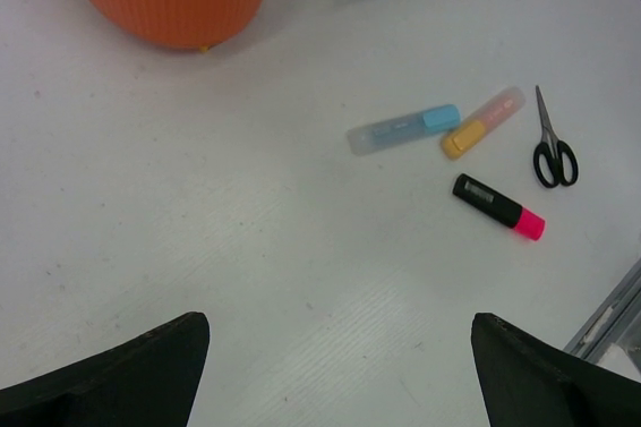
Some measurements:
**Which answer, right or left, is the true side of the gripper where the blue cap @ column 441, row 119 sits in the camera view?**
Right

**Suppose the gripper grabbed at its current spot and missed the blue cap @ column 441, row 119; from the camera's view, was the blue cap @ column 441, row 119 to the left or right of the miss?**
Right

